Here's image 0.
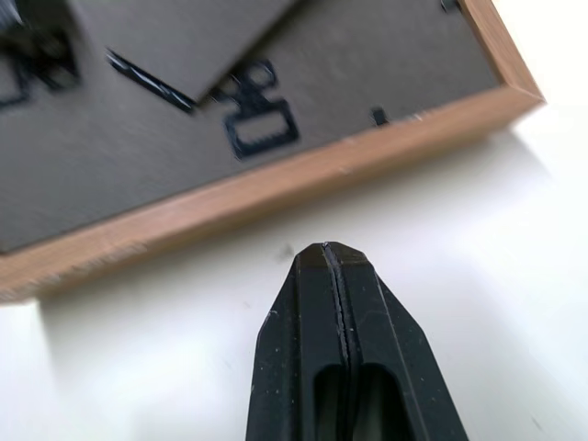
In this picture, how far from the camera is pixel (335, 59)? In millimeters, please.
124 mm
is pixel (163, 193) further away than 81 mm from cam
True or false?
true
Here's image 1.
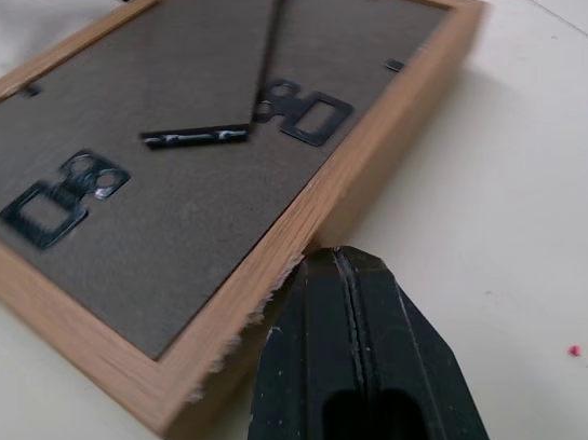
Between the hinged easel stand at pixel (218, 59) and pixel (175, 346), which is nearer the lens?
pixel (175, 346)
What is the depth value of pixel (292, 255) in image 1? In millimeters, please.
92 mm
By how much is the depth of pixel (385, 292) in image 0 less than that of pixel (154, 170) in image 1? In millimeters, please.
38 mm
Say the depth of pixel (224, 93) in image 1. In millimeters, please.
127 mm
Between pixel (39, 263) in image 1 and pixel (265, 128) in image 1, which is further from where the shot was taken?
pixel (265, 128) in image 1
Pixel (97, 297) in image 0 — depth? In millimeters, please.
115 mm
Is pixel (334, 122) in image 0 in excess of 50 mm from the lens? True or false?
true
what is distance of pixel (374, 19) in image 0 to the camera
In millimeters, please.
130 mm
